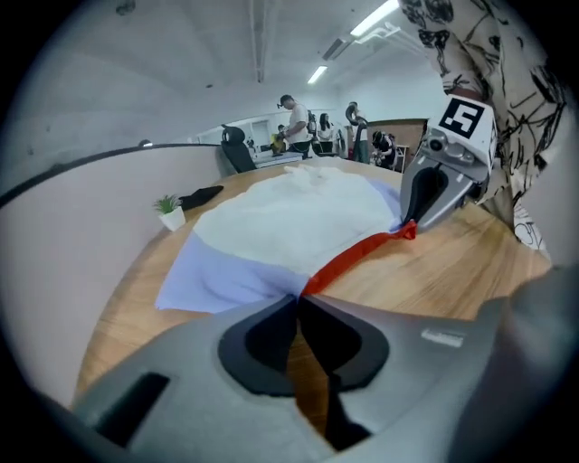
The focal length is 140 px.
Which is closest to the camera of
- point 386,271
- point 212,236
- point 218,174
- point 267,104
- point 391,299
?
point 391,299

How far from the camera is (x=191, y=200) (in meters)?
0.40

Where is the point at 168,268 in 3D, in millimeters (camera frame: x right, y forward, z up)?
(-197, 166, -61)

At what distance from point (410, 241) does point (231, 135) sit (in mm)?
1246

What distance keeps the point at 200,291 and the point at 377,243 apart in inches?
8.36

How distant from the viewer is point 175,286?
0.14m

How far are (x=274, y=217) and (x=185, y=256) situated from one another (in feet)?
0.51

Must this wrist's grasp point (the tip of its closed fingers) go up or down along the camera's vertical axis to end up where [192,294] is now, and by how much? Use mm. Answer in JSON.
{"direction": "down", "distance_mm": 21}

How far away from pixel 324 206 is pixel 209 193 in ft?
1.42

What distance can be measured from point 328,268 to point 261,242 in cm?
8.9

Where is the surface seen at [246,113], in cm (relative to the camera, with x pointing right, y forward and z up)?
(-173.6, 395.4, 422.3)

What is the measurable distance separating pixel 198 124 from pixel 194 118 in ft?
0.90

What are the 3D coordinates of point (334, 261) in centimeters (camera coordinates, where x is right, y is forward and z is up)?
(4.2, 13.8, -3.4)

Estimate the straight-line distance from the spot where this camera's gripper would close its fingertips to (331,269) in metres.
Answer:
0.04

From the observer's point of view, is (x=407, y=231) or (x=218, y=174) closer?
(x=407, y=231)

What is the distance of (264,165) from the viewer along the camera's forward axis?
153.7cm

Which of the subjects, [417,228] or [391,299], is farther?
[417,228]

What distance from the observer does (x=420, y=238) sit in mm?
142

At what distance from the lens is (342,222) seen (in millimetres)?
183

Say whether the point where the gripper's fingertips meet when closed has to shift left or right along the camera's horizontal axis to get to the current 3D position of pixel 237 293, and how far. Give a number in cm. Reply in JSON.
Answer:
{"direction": "left", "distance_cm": 6.4}

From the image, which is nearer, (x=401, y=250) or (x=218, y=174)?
(x=401, y=250)

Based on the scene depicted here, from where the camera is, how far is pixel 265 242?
0.17 meters

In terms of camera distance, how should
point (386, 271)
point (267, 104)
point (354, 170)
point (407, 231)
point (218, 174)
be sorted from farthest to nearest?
point (267, 104) > point (218, 174) > point (354, 170) > point (407, 231) > point (386, 271)

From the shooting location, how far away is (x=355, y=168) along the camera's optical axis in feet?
1.62

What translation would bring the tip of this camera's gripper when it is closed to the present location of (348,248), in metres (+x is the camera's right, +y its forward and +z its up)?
(0.053, 0.036, 0.032)

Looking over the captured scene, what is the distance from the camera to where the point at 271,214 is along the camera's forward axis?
21.6 centimetres

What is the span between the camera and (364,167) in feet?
1.64
